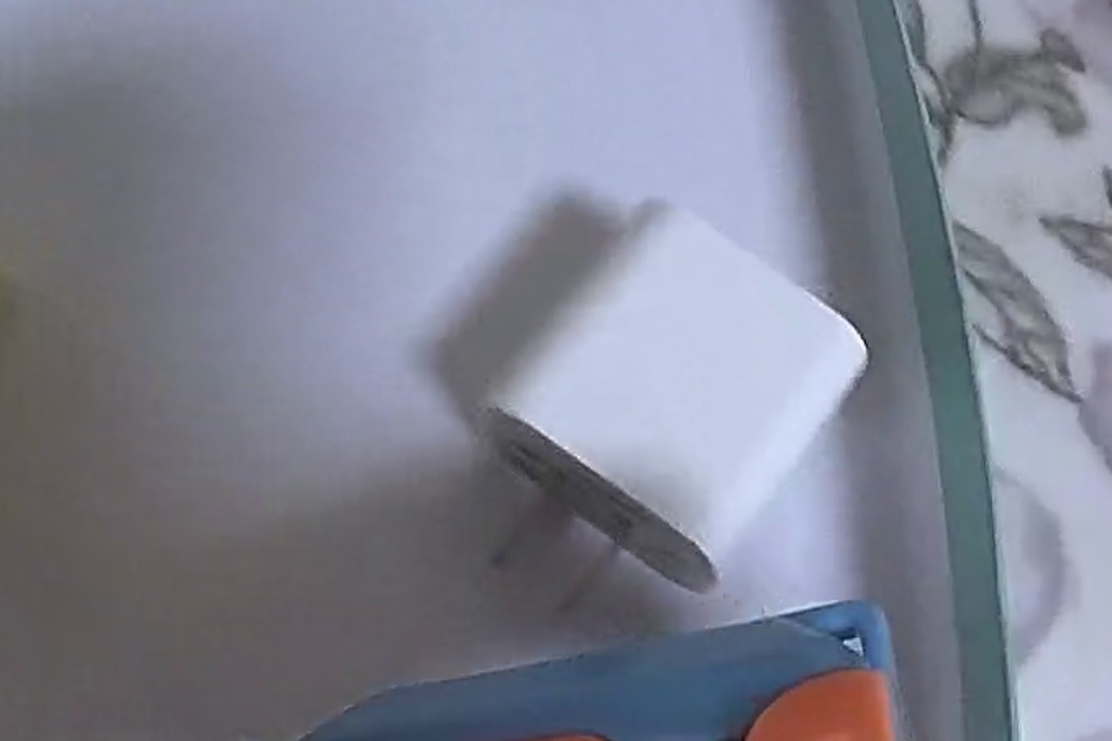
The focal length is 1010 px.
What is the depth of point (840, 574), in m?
0.162
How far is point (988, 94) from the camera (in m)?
0.192
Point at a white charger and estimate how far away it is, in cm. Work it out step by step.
Location: (692, 372)
Opposite edges: (558, 310), (789, 471)
Size in pixels = √((789 − 558)² + (471 − 310)²) = 282 px
True size ≈ 4.0 cm
Distance from the camera = focal length × true size / size in pixels = 1010 × 4.0 / 282 = 14.3 cm
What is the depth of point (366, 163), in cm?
17.6
